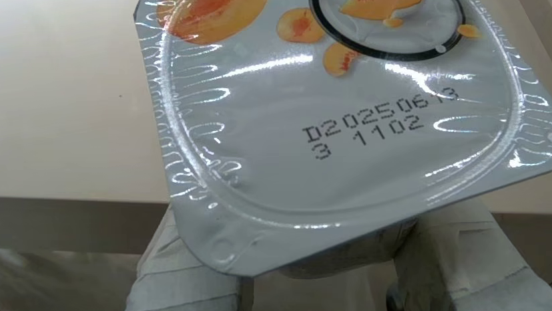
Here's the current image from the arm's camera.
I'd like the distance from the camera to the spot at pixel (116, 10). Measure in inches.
15.9 inches
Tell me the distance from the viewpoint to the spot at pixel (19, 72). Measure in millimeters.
355 millimeters
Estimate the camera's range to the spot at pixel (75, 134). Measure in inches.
12.2 inches
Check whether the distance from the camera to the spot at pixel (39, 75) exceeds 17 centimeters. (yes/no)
yes
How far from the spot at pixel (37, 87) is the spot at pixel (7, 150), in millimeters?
63 millimeters
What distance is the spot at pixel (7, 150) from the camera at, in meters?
0.303 meters
